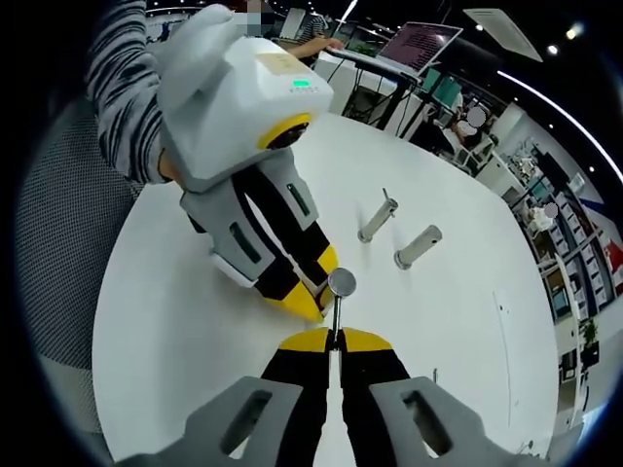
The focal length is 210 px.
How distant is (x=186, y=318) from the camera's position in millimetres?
132

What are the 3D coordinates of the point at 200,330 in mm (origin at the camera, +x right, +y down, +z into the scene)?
(-100, 75, 131)

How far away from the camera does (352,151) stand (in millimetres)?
359

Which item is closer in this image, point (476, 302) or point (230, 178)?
point (230, 178)

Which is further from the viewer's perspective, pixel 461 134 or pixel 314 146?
pixel 461 134

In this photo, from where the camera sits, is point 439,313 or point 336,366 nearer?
point 336,366

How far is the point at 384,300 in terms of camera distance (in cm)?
20.4

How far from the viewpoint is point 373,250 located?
23.7cm

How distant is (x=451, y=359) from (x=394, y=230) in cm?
19.1

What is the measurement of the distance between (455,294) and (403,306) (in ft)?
0.347

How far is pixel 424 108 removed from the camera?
1506mm

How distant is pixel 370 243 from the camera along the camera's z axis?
242 millimetres

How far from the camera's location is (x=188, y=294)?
0.143 meters

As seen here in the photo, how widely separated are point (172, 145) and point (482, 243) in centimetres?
50.9

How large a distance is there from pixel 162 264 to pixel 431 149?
238.8 centimetres

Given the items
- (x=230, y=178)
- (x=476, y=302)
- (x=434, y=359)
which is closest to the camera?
(x=230, y=178)

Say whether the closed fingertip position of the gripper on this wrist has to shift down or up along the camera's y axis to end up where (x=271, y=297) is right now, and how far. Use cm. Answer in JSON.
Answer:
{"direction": "up", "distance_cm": 2.4}

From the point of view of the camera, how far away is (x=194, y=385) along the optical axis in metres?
0.103

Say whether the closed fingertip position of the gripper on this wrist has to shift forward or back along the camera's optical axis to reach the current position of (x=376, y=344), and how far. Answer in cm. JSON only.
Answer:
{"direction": "back", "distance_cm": 3.7}

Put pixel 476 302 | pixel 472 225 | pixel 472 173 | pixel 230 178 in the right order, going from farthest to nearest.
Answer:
pixel 472 173 → pixel 472 225 → pixel 476 302 → pixel 230 178

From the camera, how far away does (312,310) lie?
141mm

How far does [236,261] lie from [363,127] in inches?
18.55

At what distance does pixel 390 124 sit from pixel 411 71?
5.032 feet

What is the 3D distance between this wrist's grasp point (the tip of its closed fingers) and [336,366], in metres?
0.054

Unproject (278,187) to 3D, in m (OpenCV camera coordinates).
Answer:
(-0.030, -0.034, 0.132)

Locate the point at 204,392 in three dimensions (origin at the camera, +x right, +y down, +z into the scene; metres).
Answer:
(-0.092, 0.119, 0.104)

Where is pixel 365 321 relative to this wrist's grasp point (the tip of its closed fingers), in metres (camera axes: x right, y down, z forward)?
(0.036, 0.019, 0.058)
